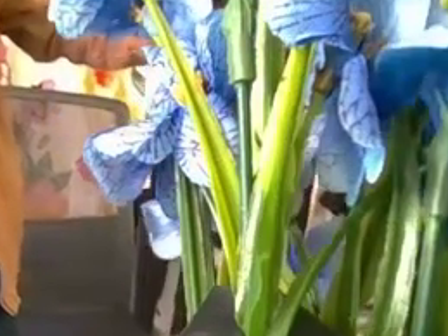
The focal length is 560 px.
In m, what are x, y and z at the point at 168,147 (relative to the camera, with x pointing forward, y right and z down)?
(0.126, -0.013, -0.004)

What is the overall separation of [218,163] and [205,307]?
3.0 cm

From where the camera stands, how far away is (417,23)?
114 millimetres

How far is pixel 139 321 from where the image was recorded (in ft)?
4.507

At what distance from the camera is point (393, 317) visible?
110 millimetres

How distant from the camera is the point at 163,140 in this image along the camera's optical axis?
0.125 m

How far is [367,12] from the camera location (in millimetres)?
112

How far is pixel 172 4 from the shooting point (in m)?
0.126

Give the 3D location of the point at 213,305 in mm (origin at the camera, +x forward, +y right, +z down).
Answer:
(92, -2, 23)

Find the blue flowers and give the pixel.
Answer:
(325, 172)

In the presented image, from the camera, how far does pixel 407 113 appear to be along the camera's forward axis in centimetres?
11.6

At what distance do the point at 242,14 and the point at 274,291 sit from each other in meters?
0.056

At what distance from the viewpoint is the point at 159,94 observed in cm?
12.4
